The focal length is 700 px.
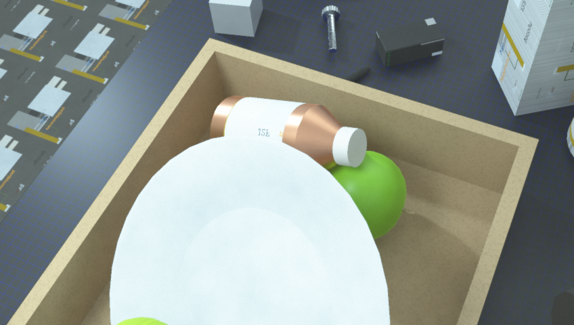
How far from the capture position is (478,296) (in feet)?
1.595

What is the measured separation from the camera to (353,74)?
2.280 ft

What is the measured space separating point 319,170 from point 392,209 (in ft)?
0.443

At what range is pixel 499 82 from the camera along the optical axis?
2.252 feet

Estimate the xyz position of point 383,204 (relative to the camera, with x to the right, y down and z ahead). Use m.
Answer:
(0.075, 0.032, 0.544)

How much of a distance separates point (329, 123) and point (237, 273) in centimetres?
13.9

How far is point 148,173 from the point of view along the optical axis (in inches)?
23.34

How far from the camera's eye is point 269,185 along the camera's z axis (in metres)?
0.470

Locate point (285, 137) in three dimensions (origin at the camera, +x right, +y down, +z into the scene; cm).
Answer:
(-0.1, -2.0, 54.2)

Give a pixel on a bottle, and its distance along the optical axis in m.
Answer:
[292, 128], 0.540 m

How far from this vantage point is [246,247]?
0.485 metres

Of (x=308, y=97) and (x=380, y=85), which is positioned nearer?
(x=308, y=97)

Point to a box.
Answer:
(409, 42)

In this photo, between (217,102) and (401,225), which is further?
(217,102)

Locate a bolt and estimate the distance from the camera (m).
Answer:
[331,19], 0.733 m

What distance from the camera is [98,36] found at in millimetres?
1829

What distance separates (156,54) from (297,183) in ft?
1.131

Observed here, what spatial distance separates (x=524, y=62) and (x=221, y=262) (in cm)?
32.5

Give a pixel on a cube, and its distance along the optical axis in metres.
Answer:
(235, 16), 0.724 metres

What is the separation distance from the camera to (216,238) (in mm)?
499

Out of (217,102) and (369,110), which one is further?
(217,102)
